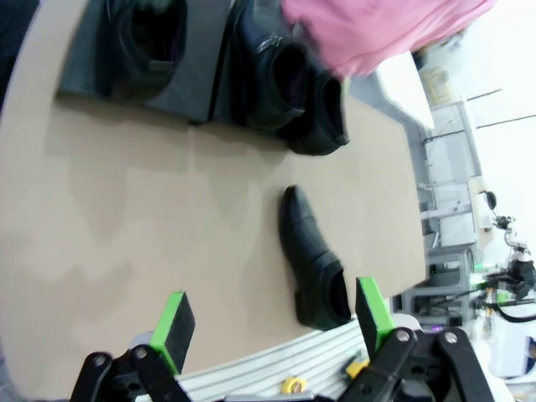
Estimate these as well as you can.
How long would the loose black shoe be if I held it up to a ruler, in mm? Tell me briefly. Answer: 268 mm or so.
From the camera's point of view, which is nearer: the black stand or the loose black shoe? Answer in a sentence. Answer: The black stand is the nearer one.
